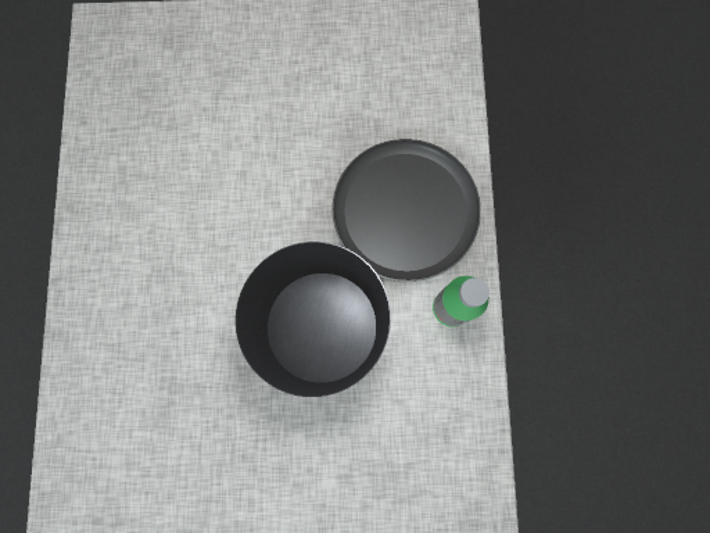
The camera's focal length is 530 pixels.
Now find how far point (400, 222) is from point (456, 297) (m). 0.177
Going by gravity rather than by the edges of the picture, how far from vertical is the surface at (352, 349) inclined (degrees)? 90
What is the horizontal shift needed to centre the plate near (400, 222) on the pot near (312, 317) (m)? 0.195
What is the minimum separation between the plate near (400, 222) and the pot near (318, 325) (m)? 0.019
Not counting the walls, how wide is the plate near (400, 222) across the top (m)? 0.196
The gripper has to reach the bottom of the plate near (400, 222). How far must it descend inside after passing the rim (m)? 0.013
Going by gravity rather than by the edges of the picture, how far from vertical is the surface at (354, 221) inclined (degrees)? 90
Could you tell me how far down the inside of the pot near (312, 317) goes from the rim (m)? 0.133
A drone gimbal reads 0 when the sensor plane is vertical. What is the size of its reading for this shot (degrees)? 79
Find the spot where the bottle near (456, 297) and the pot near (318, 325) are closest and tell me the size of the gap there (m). 0.066
